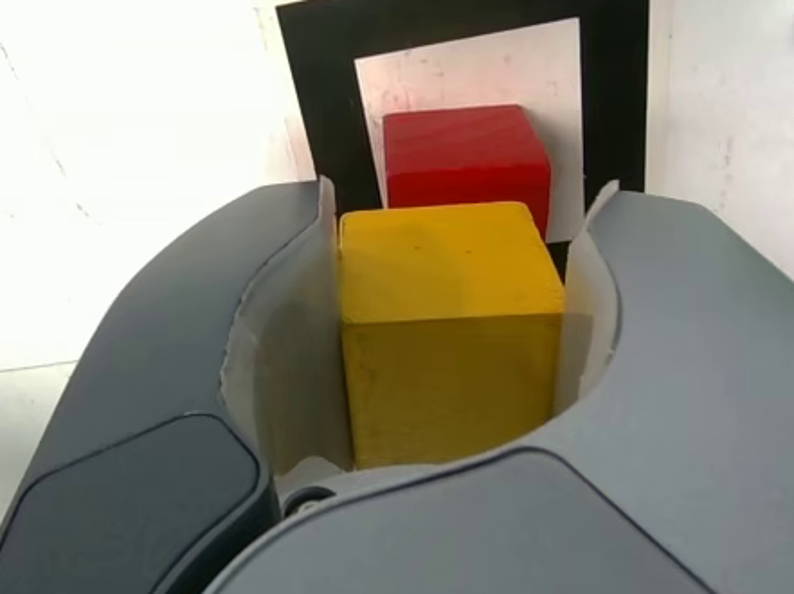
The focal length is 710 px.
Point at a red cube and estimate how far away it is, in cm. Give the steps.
Position in the image: (465, 161)
Opposite edges: (386, 171), (550, 171)
Size in the image = 550 − 386 = 164 px
Actual size ≈ 3.9 cm
Depth = focal length × actual size ÷ size in the image = 710 × 3.9 ÷ 164 = 16.9 cm
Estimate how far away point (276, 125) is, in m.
0.208
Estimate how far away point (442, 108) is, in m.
0.203
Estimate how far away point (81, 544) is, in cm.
6.3
